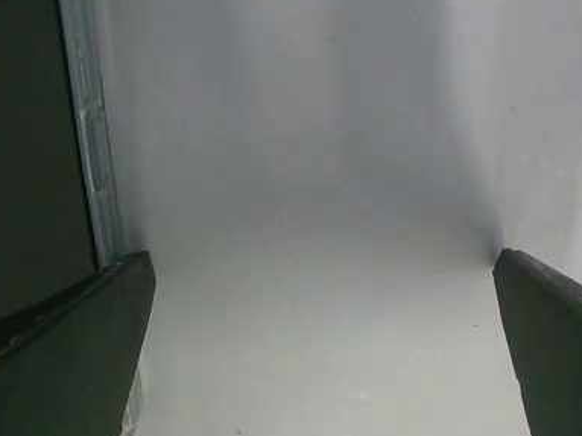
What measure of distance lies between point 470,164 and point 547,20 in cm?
3.6

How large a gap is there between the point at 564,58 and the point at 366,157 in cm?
4.9

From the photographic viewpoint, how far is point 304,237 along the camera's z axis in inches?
5.84

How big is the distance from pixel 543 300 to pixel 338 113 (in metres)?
0.06

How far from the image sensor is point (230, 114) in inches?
5.25

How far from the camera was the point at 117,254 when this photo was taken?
15.0cm

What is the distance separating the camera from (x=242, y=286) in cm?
15.6

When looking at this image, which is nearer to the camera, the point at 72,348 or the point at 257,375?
the point at 72,348

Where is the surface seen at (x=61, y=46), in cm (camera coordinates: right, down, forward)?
(-4.8, -3.6, 12.4)

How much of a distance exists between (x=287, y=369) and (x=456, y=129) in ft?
0.27

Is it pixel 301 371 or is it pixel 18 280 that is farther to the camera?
pixel 301 371

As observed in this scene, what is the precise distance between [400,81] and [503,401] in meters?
0.10

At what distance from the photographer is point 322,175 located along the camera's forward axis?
0.460ft

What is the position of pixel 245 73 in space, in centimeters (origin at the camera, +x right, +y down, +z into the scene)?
(-1.0, -3.2, 12.9)

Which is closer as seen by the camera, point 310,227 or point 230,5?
point 230,5

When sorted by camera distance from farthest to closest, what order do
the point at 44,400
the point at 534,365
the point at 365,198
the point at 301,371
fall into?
the point at 301,371 → the point at 365,198 → the point at 534,365 → the point at 44,400

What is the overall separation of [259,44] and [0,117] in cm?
5.7

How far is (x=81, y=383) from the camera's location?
11.2cm

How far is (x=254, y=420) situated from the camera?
0.18 meters

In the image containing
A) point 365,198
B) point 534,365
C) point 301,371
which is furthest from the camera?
point 301,371

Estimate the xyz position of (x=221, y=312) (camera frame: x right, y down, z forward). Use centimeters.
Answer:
(-1.8, 2.5, 16.0)

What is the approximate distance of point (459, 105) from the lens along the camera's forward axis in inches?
5.15

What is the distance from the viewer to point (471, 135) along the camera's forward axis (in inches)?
5.29
